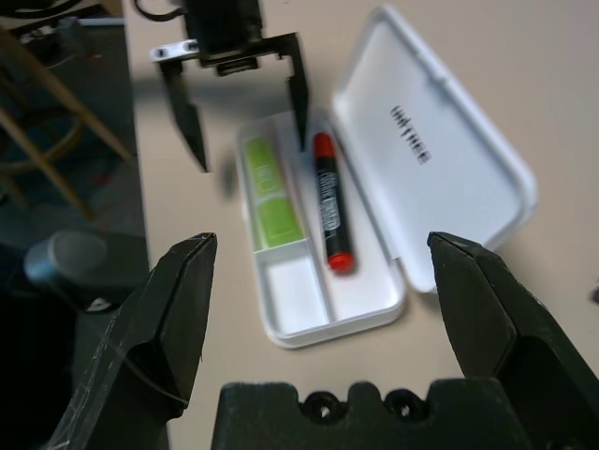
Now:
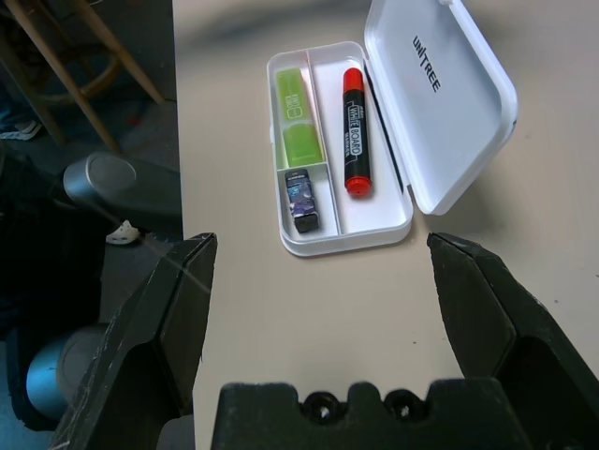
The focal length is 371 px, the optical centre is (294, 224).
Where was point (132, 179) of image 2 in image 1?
[102, 255]
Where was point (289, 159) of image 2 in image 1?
[267, 238]
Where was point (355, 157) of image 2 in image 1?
[332, 231]
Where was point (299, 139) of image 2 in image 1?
[276, 214]
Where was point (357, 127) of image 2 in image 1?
[332, 198]
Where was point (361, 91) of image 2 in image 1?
[332, 158]
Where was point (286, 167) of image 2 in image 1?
[265, 247]
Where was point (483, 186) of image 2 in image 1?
hidden
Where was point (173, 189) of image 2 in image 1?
[146, 261]
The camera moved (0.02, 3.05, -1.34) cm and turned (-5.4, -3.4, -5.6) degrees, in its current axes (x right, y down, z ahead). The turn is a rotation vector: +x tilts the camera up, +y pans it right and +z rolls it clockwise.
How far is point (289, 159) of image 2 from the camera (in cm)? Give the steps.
Same point in image 1: (267, 238)
Lens distortion: small
With the camera's turn undone = (267, 238) rotated by (5.4, 3.4, 5.6) degrees = (289, 201)
Parallax in y = 201 − 159 = 42 px
Pixels from centre = 201 − 224 = -23 px
Depth = (focal length × move down − pixels from centre × move ahead) ÷ parallax = (371 × 3.05 − (-23) × (-1.34)) ÷ 42 = (1131.55 − 30.82) ÷ 42 = 1100.73 ÷ 42 = 26.2 cm
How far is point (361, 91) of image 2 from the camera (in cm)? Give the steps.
Same point in image 1: (332, 158)
Lens distortion: small
With the camera's turn undone = (332, 158) rotated by (5.4, 3.4, 5.6) degrees = (364, 126)
Parallax in y = 126 − 91 = 35 px
Pixels from centre = 126 − 224 = -98 px
Depth = (focal length × move down − pixels from centre × move ahead) ÷ parallax = (371 × 3.05 − (-98) × (-1.34)) ÷ 35 = (1131.55 − 131.32) ÷ 35 = 1000.23 ÷ 35 = 28.6 cm
